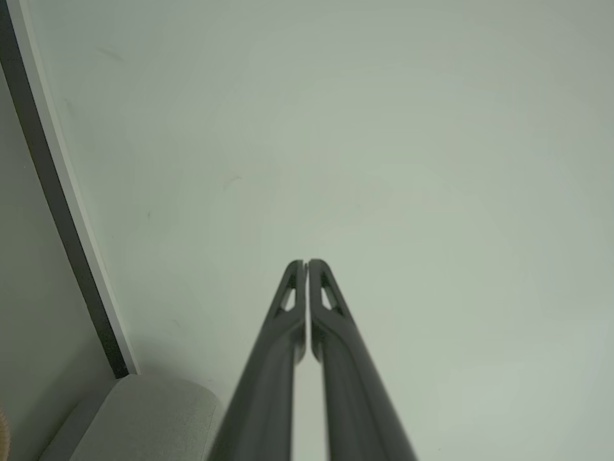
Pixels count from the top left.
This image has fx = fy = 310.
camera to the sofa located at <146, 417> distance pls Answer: around 0.568 m
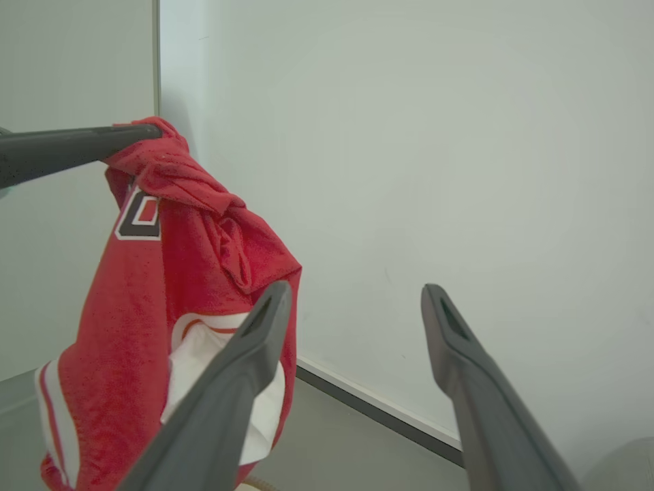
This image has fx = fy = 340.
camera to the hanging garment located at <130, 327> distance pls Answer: around 0.166 m
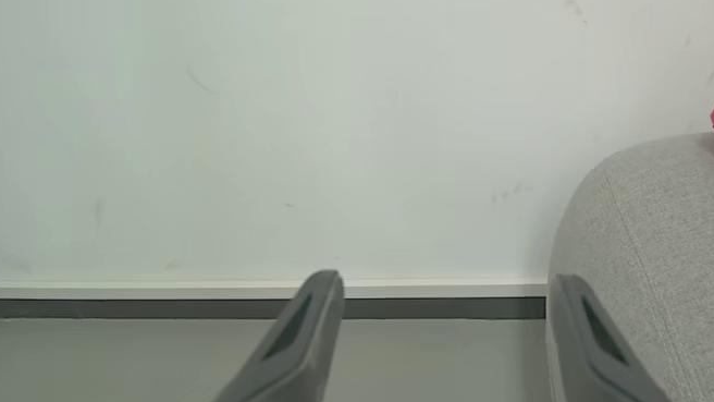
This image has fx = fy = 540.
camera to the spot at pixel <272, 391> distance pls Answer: around 0.080 m
